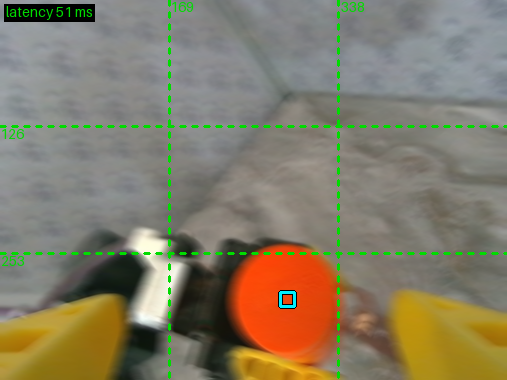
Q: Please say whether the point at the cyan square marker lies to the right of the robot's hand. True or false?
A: true
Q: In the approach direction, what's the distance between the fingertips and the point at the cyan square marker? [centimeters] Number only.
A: 3.6
